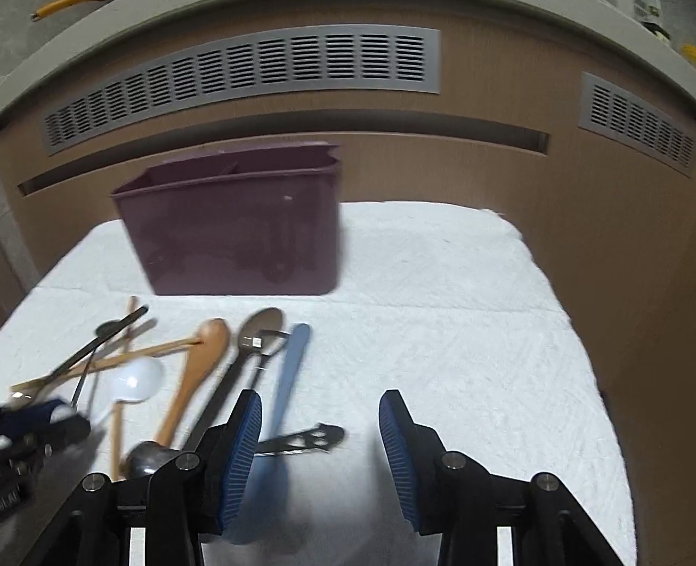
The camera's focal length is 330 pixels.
In camera coordinates, the surface at (454, 343) has a depth of 223 mm.
In camera coordinates, the surface at (508, 342) has a depth of 221 mm.
In camera coordinates, the surface at (439, 149) has a depth of 362 mm.
In camera coordinates, the surface at (342, 506) has a depth of 134 mm.
In camera coordinates, the surface at (49, 351) has a depth of 204 mm.
In camera coordinates, the surface at (115, 411) has a depth of 167 mm.
From the viewpoint of this photo, the surface at (293, 486) is 142 mm away.
Measured point to point, the surface at (439, 149) and the surface at (508, 342) are 247 mm apart.
